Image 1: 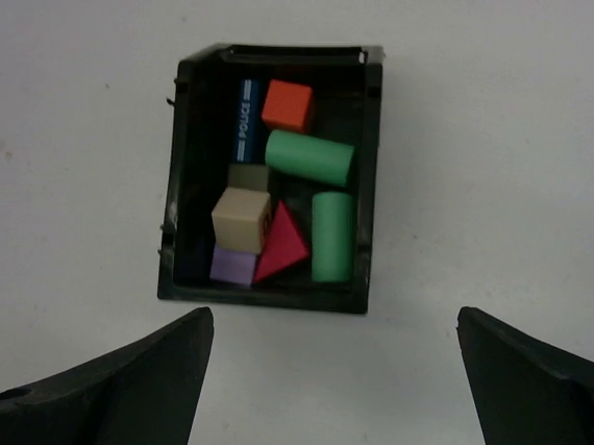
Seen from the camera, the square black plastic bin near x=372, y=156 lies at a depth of 0.230 m.
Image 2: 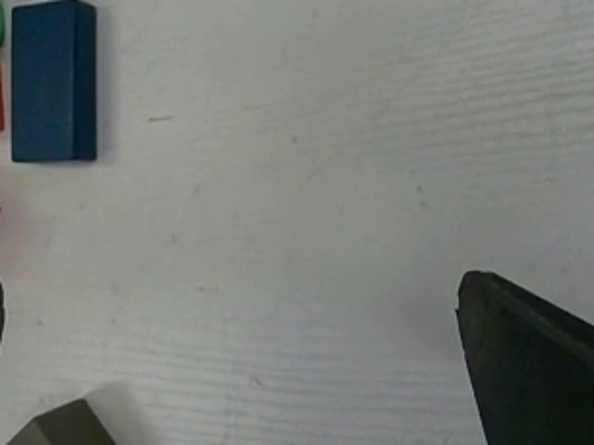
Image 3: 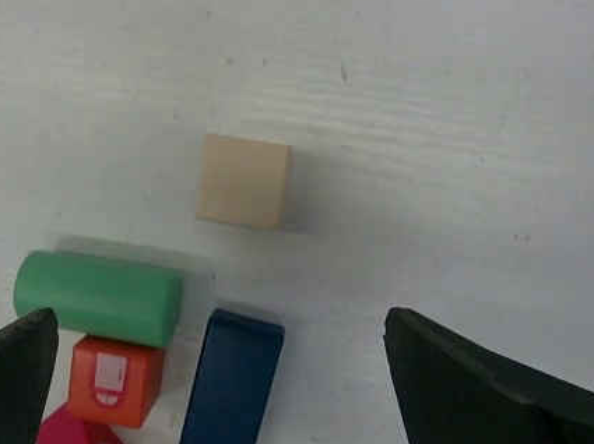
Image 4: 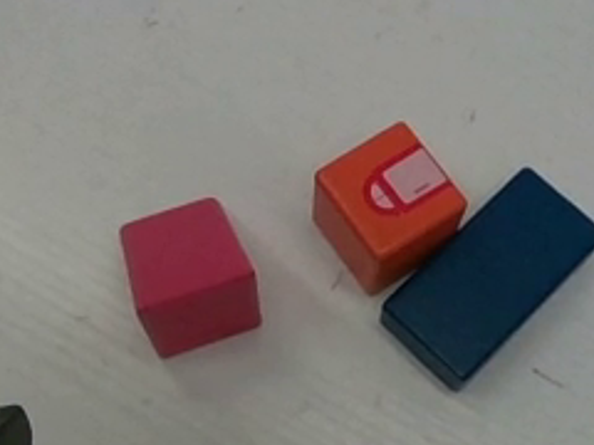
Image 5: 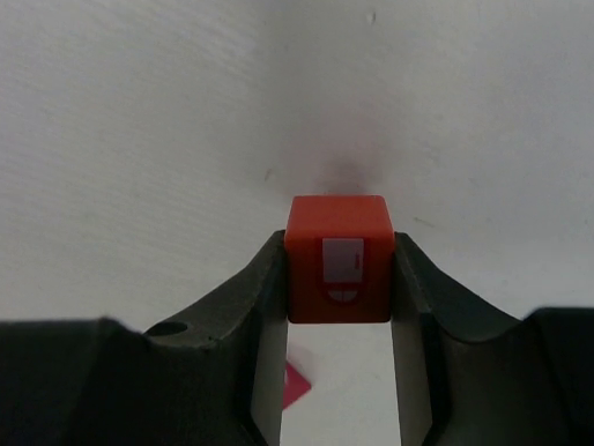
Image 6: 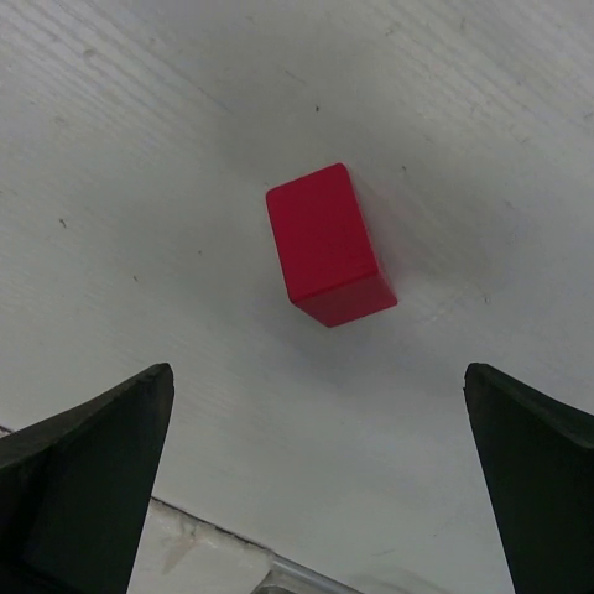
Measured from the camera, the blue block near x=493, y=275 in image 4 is 0.258 m away.
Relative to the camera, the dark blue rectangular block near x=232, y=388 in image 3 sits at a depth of 0.215 m.
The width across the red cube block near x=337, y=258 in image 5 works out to 0.027 m.
